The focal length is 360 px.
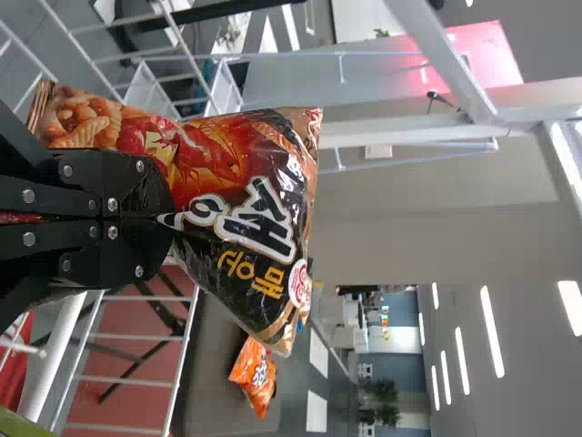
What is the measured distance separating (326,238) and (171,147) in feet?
4.881

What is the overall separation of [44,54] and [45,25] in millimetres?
111

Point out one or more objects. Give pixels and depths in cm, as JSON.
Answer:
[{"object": "bag", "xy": [260, 200], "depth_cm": 18.8}]

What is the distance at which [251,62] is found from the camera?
6.683ft

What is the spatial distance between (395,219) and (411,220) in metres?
0.067

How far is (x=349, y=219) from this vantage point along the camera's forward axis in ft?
5.151

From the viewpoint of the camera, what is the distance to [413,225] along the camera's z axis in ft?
4.981

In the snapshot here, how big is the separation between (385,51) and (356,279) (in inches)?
45.87

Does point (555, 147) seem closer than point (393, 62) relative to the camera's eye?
Yes

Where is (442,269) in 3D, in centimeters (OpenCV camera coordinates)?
(70.6, 25.3, 171.3)

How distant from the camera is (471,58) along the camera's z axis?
1.714 meters

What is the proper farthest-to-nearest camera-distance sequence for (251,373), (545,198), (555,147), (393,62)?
(393,62) → (545,198) → (251,373) → (555,147)

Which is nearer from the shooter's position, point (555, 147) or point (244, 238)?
point (244, 238)

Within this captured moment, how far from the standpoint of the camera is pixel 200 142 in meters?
0.214

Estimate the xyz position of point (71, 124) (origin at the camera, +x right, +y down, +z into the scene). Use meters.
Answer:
(-0.123, -0.051, 0.195)

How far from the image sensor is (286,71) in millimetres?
1919

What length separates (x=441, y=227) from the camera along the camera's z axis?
149.7cm

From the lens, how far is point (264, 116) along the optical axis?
217 mm
